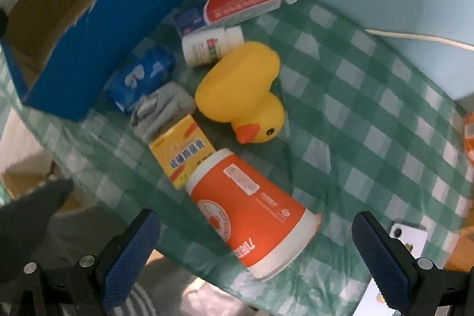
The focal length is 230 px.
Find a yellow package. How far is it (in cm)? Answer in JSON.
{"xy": [184, 147], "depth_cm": 20.5}
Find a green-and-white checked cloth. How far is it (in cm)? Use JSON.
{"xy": [370, 137], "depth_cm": 24.3}
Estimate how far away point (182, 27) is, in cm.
24.3
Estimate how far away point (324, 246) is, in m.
0.230
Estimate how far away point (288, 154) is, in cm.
24.1
